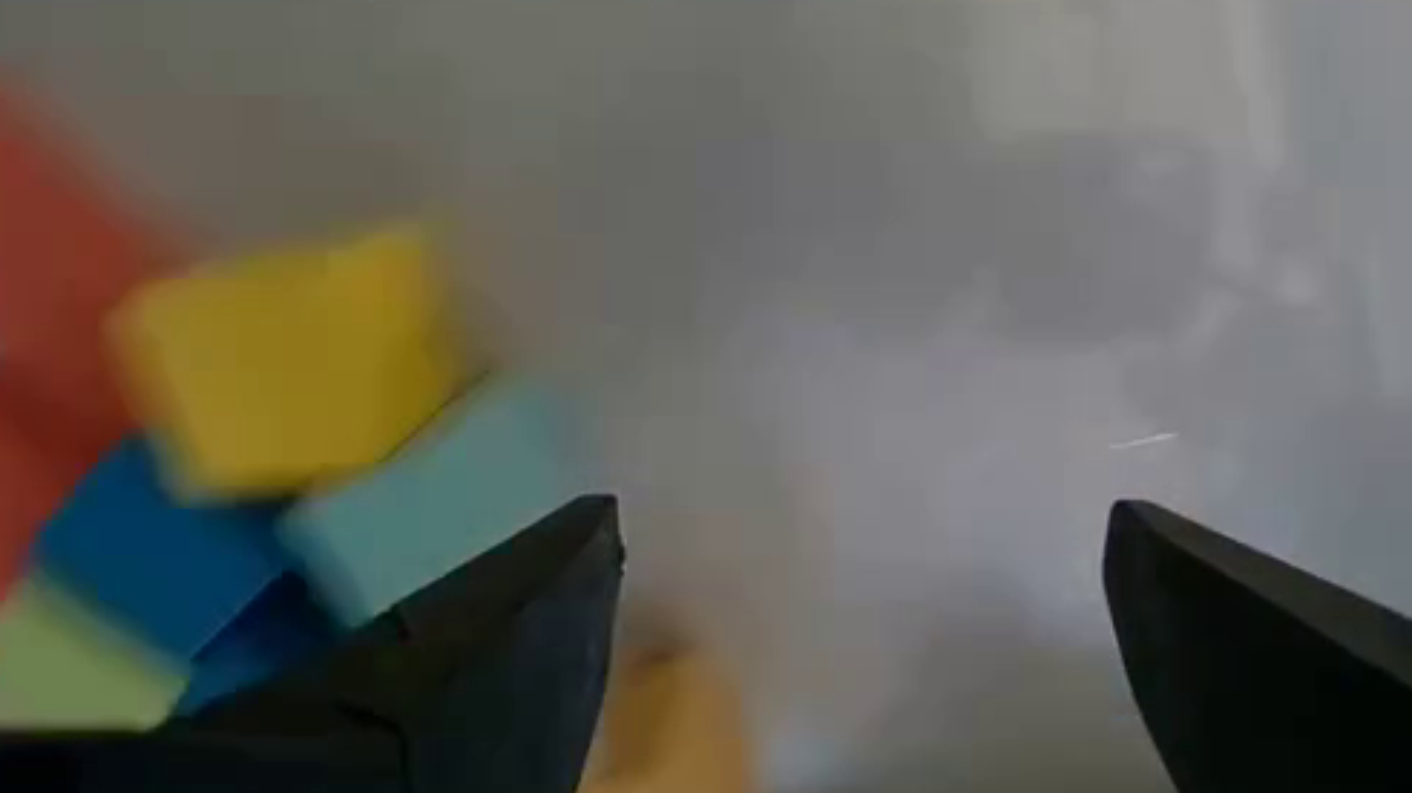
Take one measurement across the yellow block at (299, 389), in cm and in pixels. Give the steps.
Physical size ≈ 3.2 cm
Edges: (261, 256), (325, 477)
Size in pixels = √((325 − 261)² + (477 − 256)²) = 230 px
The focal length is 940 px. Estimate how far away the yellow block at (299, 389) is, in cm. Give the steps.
Depth = focal length × physical size / size in pixels = 940 × 3.2 / 230 = 13.1 cm
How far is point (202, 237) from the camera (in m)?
0.157
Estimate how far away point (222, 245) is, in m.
0.158
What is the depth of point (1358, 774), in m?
0.070
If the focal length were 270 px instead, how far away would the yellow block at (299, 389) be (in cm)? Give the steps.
Depth = focal length × physical size / size in pixels = 270 × 3.2 / 230 = 3.8 cm
